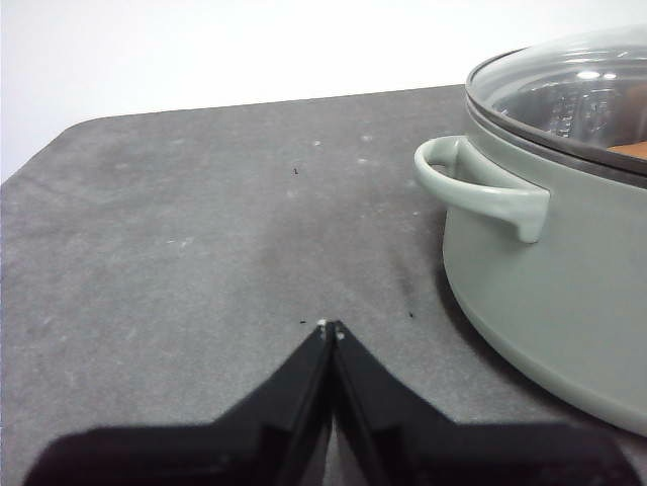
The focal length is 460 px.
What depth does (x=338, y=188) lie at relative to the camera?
46.2 centimetres

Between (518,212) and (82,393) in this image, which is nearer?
(518,212)

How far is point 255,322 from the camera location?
0.308m

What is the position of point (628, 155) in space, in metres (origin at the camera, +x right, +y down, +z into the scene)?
(0.102, -0.030, 0.159)

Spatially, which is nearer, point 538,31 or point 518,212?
point 518,212

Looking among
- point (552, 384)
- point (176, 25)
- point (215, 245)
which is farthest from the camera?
point (176, 25)

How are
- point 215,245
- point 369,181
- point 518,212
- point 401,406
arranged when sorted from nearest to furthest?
point 401,406 < point 518,212 < point 215,245 < point 369,181

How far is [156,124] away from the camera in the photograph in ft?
2.212

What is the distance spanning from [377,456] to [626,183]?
0.469 feet

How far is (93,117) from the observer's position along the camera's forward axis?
2.353 ft

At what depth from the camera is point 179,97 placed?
713 millimetres

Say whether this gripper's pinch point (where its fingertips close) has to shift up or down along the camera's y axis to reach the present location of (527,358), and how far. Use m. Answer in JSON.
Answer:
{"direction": "down", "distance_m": 0.030}

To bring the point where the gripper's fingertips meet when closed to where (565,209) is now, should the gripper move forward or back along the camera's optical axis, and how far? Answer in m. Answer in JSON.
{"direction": "forward", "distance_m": 0.049}

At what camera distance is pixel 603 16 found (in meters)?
0.714

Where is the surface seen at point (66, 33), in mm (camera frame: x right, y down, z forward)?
(-376, -298, 654)

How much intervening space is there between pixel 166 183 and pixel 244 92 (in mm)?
283

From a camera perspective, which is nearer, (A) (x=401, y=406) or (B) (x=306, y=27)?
(A) (x=401, y=406)

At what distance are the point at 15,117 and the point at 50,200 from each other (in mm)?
327

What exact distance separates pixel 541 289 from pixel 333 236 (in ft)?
0.684

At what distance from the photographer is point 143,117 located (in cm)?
70.2

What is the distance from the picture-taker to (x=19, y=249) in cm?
40.4

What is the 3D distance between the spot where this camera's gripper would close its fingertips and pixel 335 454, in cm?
12.2

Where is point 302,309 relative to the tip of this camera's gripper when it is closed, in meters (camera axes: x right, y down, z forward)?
(-0.019, 0.018, 0.183)

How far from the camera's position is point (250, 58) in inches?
27.33

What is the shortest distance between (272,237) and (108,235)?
5.94 inches

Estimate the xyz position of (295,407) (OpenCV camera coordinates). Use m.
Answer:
(-0.006, 0.030, 0.084)

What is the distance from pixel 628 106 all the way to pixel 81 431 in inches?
15.34
